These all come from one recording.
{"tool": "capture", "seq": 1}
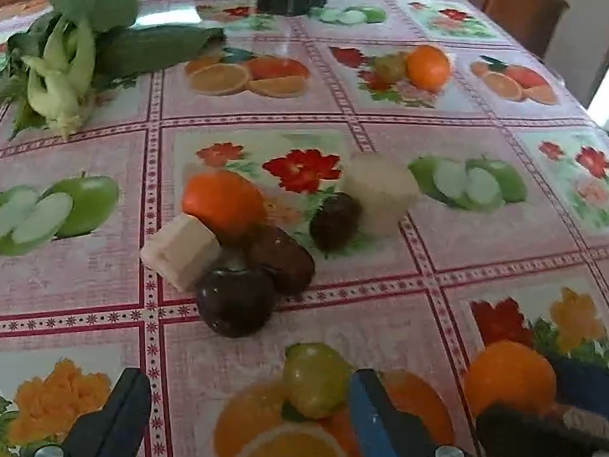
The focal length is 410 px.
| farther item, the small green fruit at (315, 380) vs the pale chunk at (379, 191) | the pale chunk |
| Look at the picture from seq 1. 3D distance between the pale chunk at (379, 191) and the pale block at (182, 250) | 8.4 cm |
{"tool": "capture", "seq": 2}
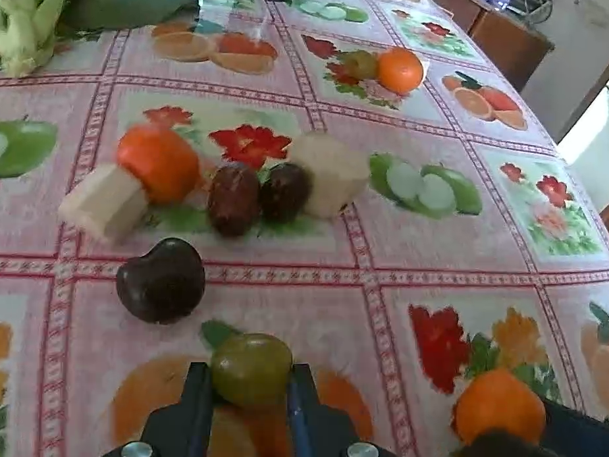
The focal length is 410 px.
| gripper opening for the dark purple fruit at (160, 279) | 2.9 cm |
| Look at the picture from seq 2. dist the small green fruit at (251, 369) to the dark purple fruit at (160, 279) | 3.9 cm |
